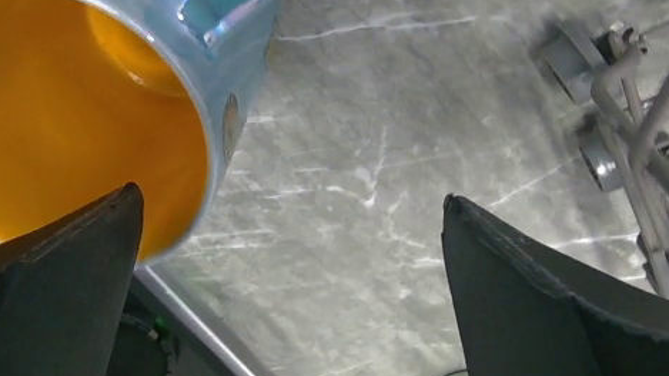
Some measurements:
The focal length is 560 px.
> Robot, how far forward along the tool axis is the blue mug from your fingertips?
approximately 8.0 centimetres
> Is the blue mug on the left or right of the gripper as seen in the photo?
left
